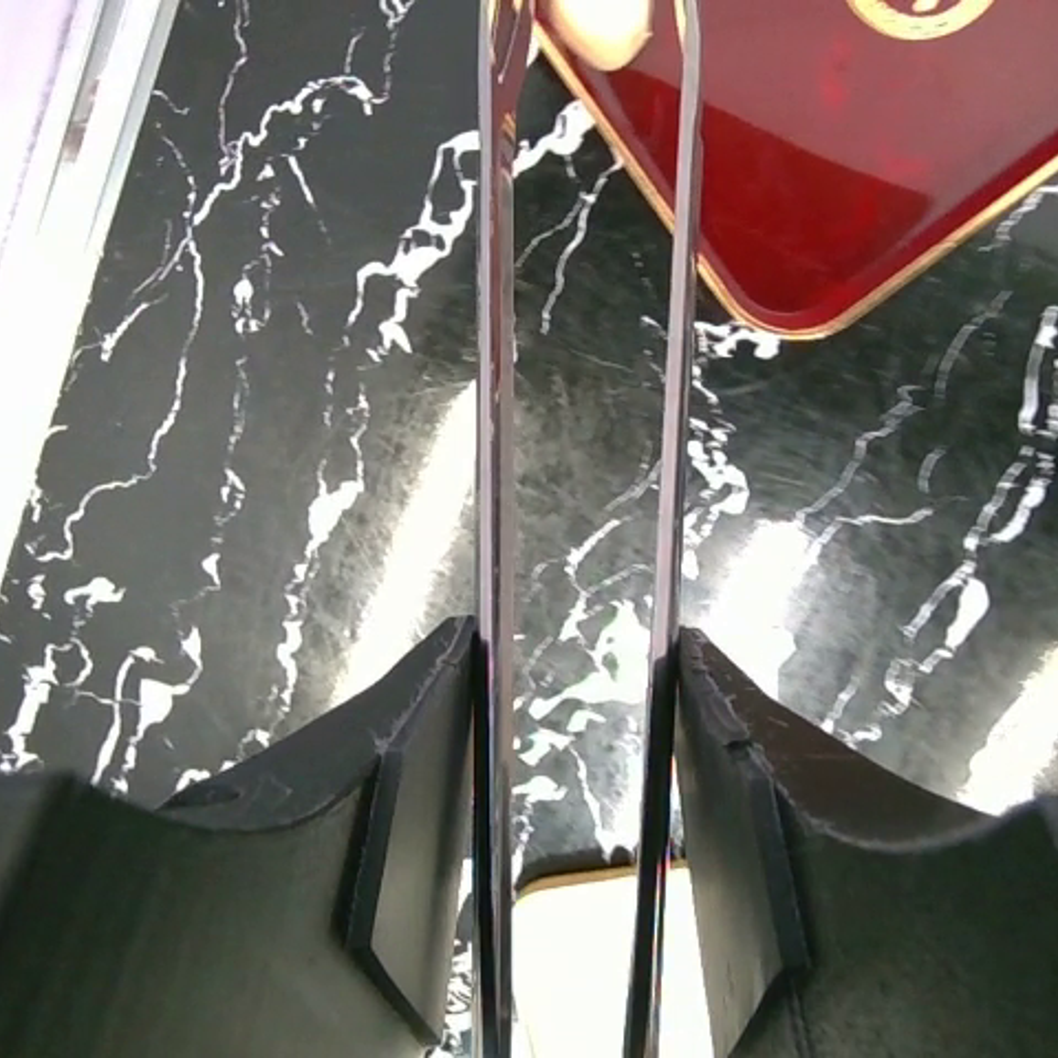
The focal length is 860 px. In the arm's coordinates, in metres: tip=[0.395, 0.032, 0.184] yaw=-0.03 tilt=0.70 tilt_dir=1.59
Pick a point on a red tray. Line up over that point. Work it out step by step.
Red tray: pixel (878, 126)
Where the gripper would land: (600, 513)
Offset right in the image ≈ 0.091 m
Offset up in the image ≈ 0.135 m
Image right, in the arm's axes = (cos(yaw), sin(yaw)) = (cos(-0.03), sin(-0.03)) = (1.000, -0.030)
Image up, in the arm's axes = (-sin(yaw), cos(yaw)) = (0.030, 1.000)
Move = offset right × image right + offset up × image up = 0.091 × (1.000, -0.030) + 0.135 × (0.030, 1.000) = (0.095, 0.132) m
New position = tip + move = (0.395, 0.032) + (0.095, 0.132) = (0.490, 0.164) m
Distance to move = √(0.095² + 0.132²) = 0.163 m
Lined up before moving (within 0.02 m)? 0.163 ≥ 0.02, so no
